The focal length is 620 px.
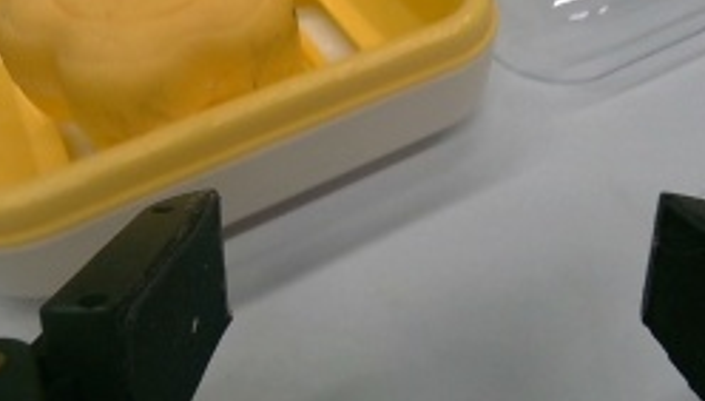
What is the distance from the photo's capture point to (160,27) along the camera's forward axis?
0.122m

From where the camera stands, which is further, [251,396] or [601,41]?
[601,41]

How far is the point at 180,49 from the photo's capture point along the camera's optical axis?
0.400ft

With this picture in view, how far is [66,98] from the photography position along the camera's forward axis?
0.127 meters

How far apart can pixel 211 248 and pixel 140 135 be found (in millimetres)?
46

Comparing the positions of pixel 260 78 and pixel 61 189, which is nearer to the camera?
pixel 61 189

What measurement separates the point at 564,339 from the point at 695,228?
5.2 cm

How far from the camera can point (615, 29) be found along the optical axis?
18.4 cm

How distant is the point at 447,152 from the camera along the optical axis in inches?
6.22

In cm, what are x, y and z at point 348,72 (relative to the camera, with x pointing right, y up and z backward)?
(-0.1, 2.6, -12.5)

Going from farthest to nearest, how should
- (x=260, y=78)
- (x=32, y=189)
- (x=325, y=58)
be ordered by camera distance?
1. (x=325, y=58)
2. (x=260, y=78)
3. (x=32, y=189)

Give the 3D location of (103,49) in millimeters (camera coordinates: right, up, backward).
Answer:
(-47, 29, -119)

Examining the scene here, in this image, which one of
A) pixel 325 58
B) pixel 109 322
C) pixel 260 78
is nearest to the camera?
pixel 109 322

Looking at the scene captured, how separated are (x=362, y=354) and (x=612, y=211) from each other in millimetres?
69

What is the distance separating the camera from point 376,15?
174mm

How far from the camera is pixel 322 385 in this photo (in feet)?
0.405

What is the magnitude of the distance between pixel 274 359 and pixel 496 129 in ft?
0.270

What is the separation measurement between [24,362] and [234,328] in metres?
0.069

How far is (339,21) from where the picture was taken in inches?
7.00

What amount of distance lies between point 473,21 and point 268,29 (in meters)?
0.044

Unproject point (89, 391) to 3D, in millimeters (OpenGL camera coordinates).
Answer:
(-28, -20, -66)

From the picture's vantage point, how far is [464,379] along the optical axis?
123 mm

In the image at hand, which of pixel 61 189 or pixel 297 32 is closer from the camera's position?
pixel 61 189
